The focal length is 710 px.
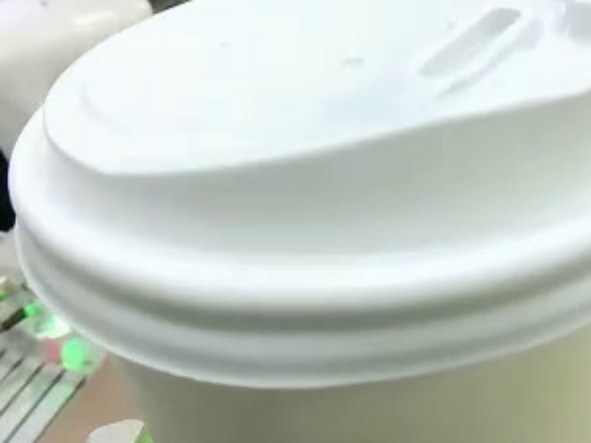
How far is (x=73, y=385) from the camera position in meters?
0.77

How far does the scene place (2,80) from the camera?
0.65 metres

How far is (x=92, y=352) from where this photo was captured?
80.9 cm

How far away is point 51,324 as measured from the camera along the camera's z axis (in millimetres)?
811
